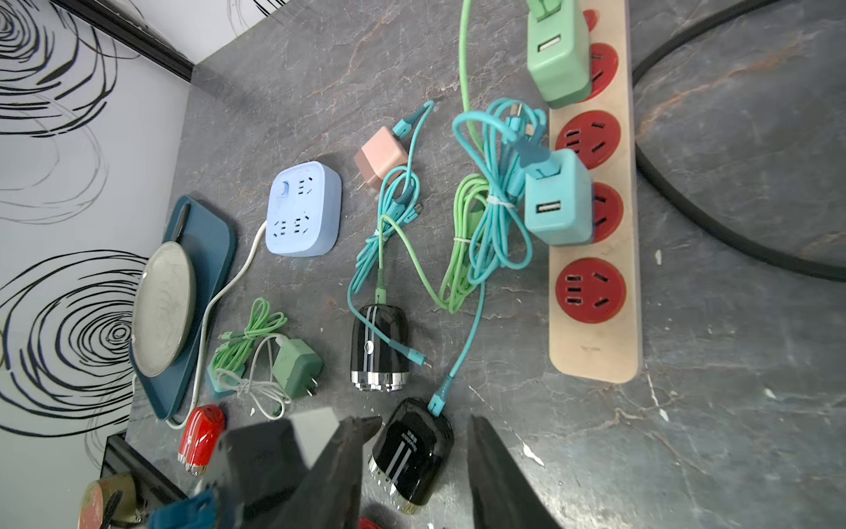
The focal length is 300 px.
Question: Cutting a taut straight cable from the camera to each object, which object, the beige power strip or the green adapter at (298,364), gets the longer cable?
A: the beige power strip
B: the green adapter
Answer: B

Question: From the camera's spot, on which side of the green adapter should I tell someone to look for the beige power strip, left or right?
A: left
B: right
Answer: B

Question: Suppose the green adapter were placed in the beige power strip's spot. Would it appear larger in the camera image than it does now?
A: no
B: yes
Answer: B

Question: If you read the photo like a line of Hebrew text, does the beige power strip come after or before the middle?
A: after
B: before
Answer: B

